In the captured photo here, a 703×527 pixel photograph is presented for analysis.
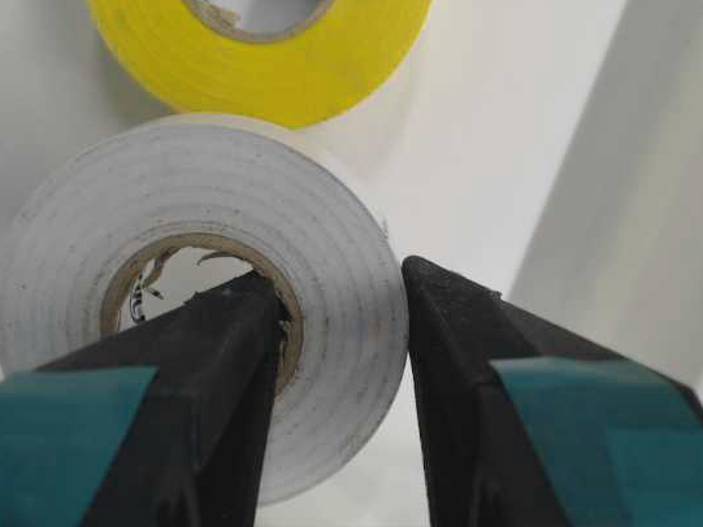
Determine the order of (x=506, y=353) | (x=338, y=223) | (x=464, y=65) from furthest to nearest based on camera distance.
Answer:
(x=464, y=65)
(x=338, y=223)
(x=506, y=353)

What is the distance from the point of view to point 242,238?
130 millimetres

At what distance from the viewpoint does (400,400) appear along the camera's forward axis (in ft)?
0.688

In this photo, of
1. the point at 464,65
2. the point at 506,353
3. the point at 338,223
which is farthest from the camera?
the point at 464,65

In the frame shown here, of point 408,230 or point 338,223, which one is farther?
point 408,230

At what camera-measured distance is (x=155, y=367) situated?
0.094 metres

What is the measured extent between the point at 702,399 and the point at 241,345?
10.5 centimetres

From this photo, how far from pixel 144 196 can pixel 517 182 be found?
10.2 cm

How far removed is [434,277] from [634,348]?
0.075 metres

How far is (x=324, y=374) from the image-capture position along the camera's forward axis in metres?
0.136

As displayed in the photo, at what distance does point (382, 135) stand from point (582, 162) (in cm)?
4.9

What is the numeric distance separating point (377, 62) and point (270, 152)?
57 millimetres

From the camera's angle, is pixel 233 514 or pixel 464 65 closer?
pixel 233 514

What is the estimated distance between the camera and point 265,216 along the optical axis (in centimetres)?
12.9

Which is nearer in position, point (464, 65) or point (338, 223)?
point (338, 223)

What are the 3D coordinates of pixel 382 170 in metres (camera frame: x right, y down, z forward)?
(0.007, -0.022, 0.199)

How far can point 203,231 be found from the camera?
0.425 feet

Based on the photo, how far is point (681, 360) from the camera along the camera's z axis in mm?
176

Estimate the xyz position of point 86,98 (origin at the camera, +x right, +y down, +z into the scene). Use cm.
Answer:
(-6.3, -3.9, 19.4)

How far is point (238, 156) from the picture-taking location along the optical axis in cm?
12.6

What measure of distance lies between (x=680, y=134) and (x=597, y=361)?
0.350 feet

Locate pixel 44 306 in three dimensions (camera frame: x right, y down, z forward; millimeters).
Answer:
(-49, 7, 131)

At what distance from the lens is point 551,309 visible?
20.6 cm
